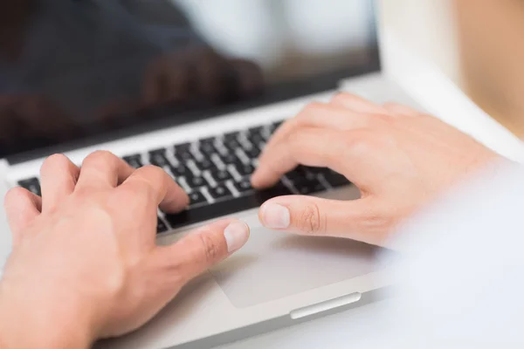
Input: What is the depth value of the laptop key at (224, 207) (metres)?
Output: approximately 0.637 m
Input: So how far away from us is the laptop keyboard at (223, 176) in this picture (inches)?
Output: approximately 26.0 in
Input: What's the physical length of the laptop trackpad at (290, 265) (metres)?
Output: approximately 0.101 m
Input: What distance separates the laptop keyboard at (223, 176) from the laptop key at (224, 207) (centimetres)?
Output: approximately 3.0 cm
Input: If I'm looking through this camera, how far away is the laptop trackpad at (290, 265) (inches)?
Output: approximately 23.2 in
